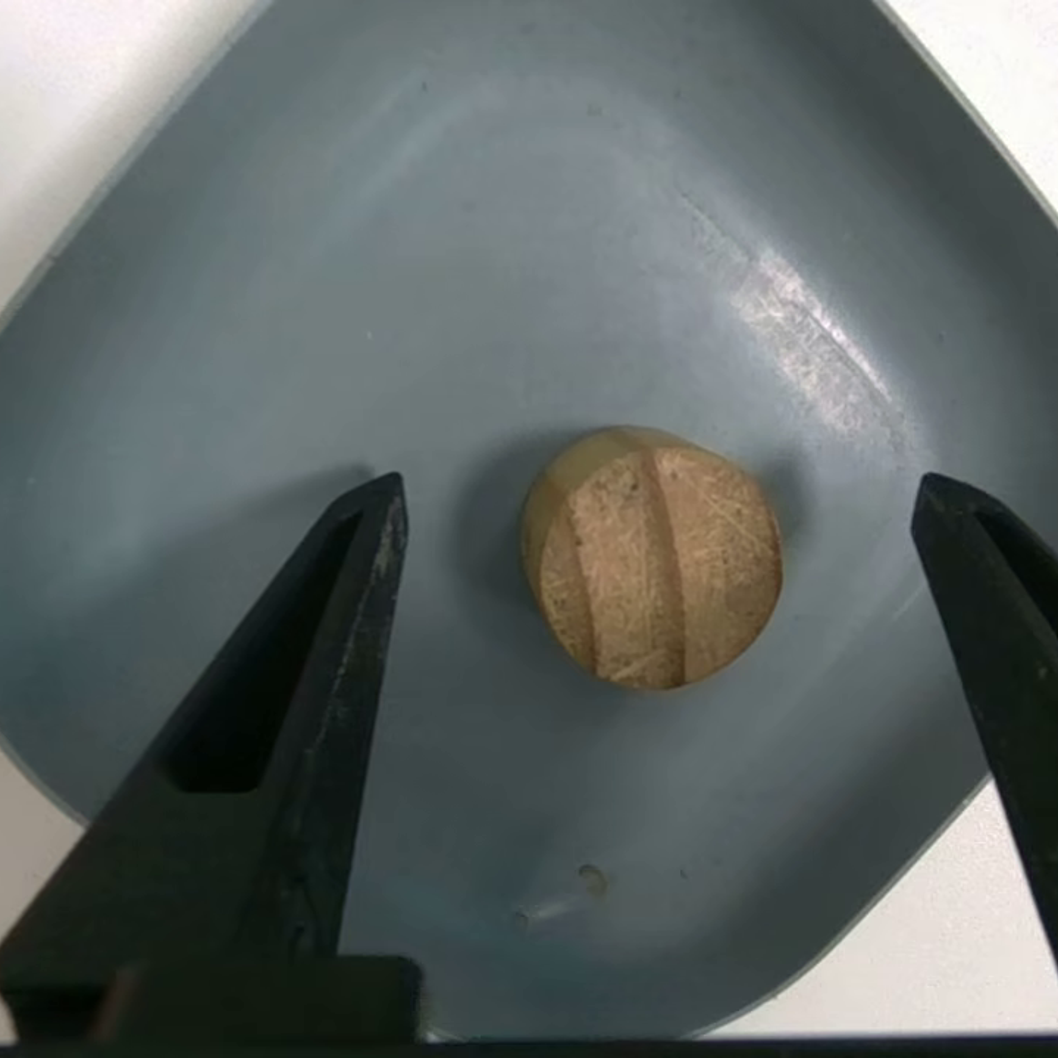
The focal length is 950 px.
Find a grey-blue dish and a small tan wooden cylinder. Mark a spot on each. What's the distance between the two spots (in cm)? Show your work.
Grey-blue dish: at (235, 294), depth ≈ 12.0 cm
Small tan wooden cylinder: at (653, 557), depth ≈ 11.1 cm
Offset across the image ≈ 6.2 cm
Depth offset = 12.0 - 11.1 = 0.9 cm
Distance = √(offset across the image² + depth offset²) = √(6.2² + 0.9²) = 6.3 cm
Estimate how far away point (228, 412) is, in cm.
12.4
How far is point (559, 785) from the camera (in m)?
0.146
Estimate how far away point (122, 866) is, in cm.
6.8
